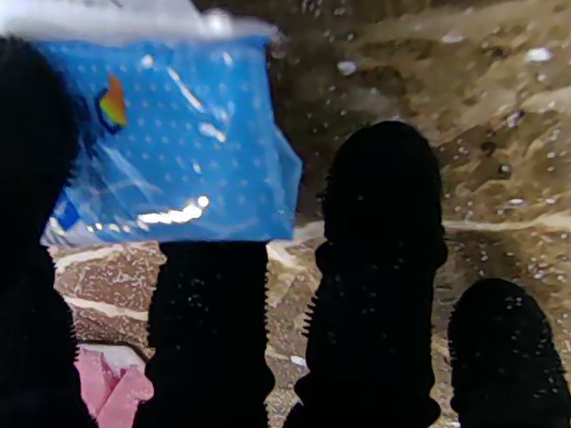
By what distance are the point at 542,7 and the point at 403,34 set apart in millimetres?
17

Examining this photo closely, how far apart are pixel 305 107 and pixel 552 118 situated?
37mm

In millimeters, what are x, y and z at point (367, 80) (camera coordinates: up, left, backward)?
(21, -12, -100)

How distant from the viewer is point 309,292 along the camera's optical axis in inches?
5.69

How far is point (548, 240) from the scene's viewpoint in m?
0.118

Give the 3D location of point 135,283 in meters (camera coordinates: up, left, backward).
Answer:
(-0.019, 0.041, -0.159)

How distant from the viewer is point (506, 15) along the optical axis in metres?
0.089

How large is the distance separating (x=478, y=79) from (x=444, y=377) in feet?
0.282

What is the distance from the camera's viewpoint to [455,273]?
130mm

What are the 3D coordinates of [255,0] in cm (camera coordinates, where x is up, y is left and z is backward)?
(3.3, 0.5, -9.2)

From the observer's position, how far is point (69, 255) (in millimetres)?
156

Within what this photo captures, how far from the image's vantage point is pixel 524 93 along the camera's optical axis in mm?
98

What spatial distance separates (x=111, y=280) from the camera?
6.32 inches

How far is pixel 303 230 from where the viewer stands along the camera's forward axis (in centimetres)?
12.9

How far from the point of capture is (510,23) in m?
0.090
